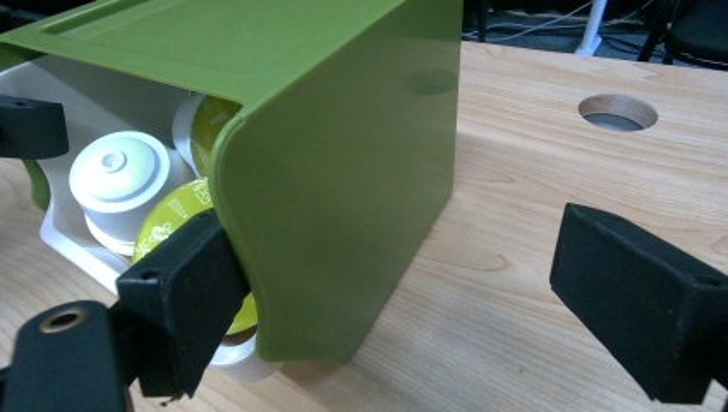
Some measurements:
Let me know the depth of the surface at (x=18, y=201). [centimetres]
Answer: Estimated at 28.7 cm.
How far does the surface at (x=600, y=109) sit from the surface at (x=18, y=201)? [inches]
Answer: Close to 18.1 in.
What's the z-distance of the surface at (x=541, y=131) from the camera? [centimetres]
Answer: The surface at (x=541, y=131) sits about 26.4 cm away.
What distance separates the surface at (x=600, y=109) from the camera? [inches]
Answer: The surface at (x=600, y=109) sits about 11.5 in away.
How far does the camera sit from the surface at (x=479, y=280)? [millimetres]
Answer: I'd estimate 187 mm.
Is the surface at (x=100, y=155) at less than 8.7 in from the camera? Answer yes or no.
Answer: yes
